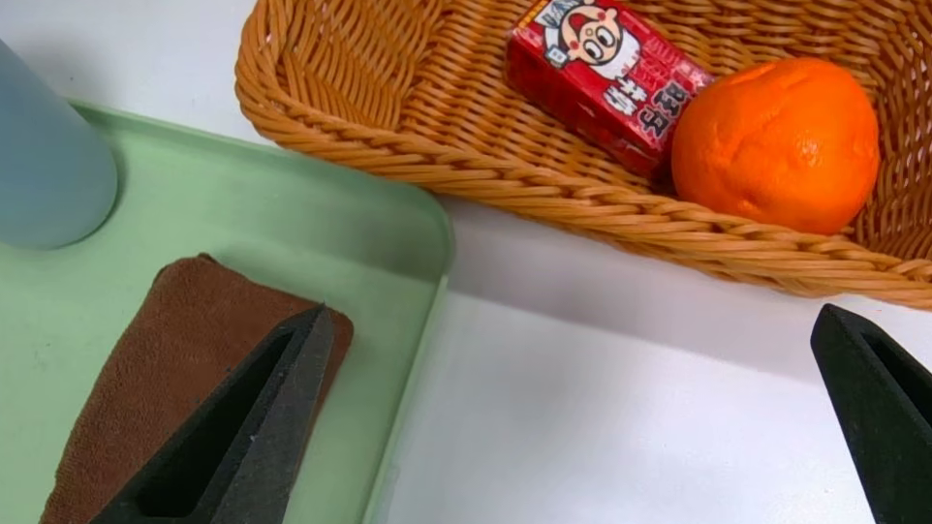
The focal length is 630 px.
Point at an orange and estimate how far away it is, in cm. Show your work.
Location: (778, 132)
Edge pixels: (681, 116), (878, 161)
Size in the image = √((878 − 681)² + (161 − 116)²) = 202 px
True size ≈ 7.4 cm
Distance = focal length × true size / size in the image = 630 × 7.4 / 202 = 23.1 cm
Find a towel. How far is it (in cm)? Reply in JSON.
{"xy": [205, 316], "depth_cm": 22.9}
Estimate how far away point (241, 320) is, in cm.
23.2
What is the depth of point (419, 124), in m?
0.305
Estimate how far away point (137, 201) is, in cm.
30.6
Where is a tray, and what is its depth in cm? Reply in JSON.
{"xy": [8, 316], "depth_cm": 29.0}
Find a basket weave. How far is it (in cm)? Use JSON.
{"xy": [374, 90], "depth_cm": 28.7}
